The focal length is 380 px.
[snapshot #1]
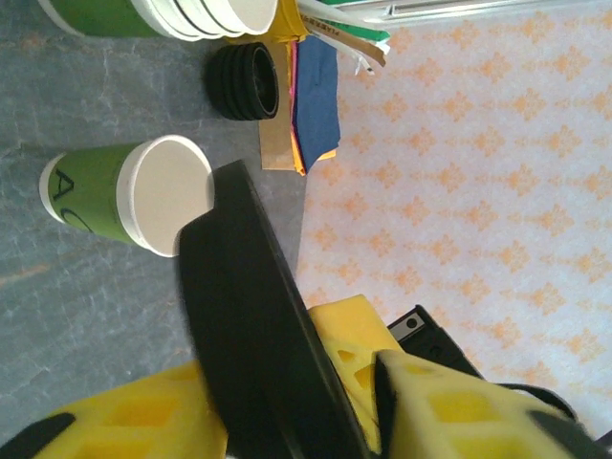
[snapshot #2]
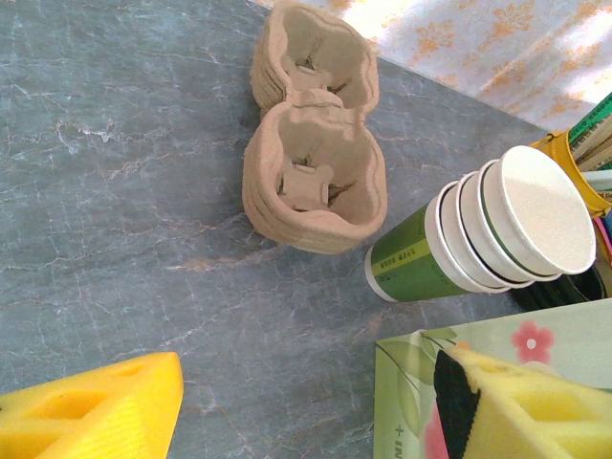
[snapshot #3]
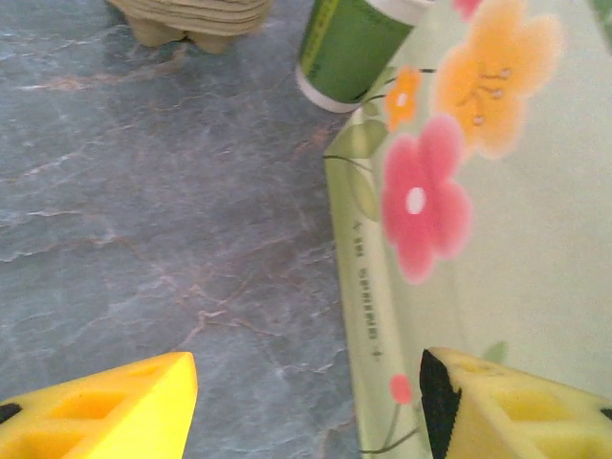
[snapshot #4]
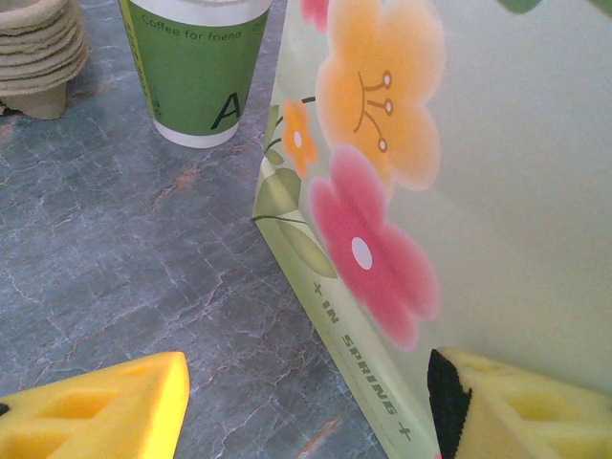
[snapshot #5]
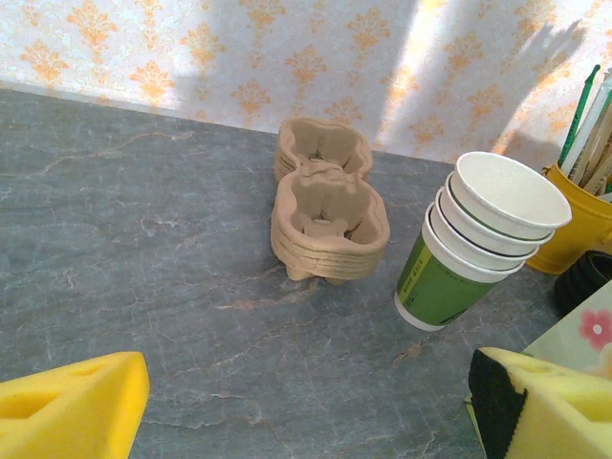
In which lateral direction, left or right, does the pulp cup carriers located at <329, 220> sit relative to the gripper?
The pulp cup carriers located at <329, 220> lies to the gripper's right.

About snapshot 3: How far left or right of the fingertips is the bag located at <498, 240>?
The horizontal offset in the image from the tool tip to the bag located at <498, 240> is 63 mm right.

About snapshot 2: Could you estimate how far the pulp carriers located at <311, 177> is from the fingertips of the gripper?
The distance from the fingertips to the pulp carriers located at <311, 177> is 239 mm.

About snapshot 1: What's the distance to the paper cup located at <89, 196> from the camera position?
Looking through the camera, the paper cup located at <89, 196> is about 253 mm away.

